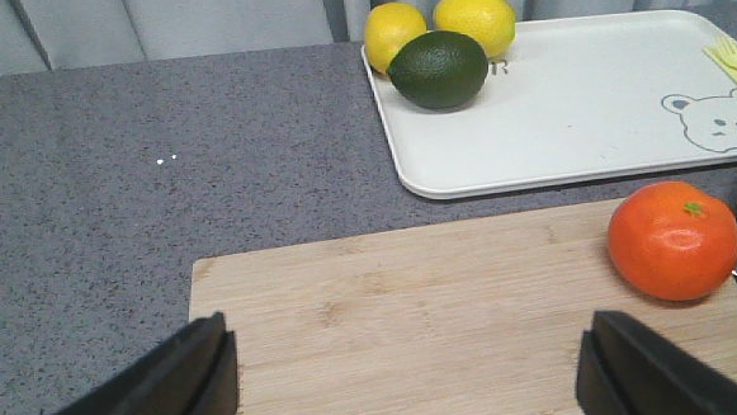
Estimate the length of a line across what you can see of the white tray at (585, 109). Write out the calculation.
Physical span ≈ 34.0 cm
Edges: (382, 124), (734, 78)
Span in the image = √((734 - 382)² + (124 - 78)²) = 355 px
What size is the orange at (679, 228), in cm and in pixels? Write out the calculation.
Physical span ≈ 6.9 cm
Edges: (645, 295), (700, 190)
Span in the image = √((700 - 645)² + (295 - 190)²) = 119 px
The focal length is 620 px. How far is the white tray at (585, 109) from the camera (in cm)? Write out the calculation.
Distance = focal length × physical span / span in the image = 620 × 34.0 / 355 = 59.4 cm
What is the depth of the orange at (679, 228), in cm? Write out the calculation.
Distance = focal length × physical span / span in the image = 620 × 6.9 / 119 = 35.9 cm
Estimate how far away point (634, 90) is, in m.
0.578
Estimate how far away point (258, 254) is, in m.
0.397
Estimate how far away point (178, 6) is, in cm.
59.6
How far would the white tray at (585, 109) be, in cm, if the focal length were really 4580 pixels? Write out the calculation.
Distance = focal length × physical span / span in the image = 4580 × 34.0 / 355 = 438.6 cm
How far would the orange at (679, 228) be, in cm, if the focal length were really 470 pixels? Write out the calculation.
Distance = focal length × physical span / span in the image = 470 × 6.9 / 119 = 27.3 cm
